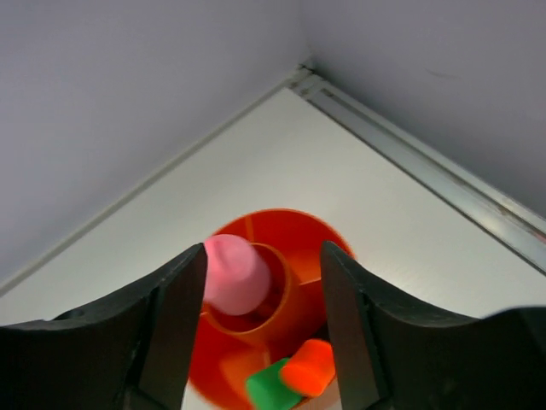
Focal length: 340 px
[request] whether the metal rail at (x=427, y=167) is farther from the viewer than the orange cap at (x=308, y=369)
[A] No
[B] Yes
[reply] B
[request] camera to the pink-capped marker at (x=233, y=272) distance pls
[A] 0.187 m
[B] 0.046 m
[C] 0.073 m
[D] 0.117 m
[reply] A
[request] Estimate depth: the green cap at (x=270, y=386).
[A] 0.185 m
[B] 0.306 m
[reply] A
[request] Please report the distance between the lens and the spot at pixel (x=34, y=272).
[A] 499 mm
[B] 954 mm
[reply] A
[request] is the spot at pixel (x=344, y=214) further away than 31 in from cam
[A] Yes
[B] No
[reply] B
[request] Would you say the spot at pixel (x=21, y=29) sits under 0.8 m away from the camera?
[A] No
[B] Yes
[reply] B
